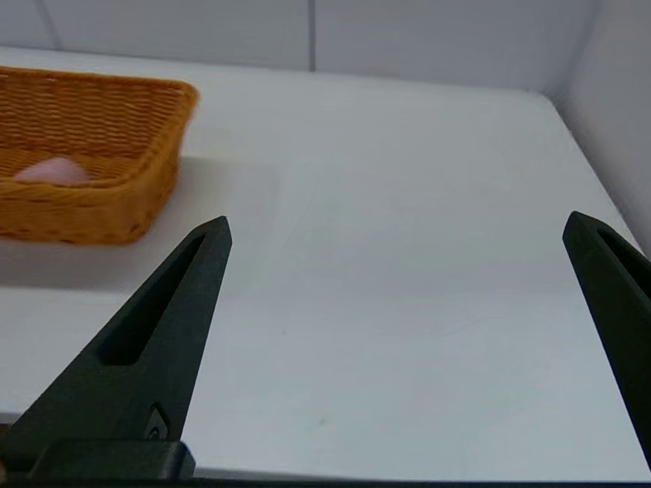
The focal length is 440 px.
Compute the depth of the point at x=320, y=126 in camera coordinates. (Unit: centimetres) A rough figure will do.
57 cm.

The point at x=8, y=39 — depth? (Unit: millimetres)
719 mm.

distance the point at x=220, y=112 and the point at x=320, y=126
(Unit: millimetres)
135 mm.

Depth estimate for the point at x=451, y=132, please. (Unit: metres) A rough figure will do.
0.57 m.

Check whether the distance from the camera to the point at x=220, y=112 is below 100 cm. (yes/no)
Yes.

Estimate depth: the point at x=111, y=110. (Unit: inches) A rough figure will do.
18 in.

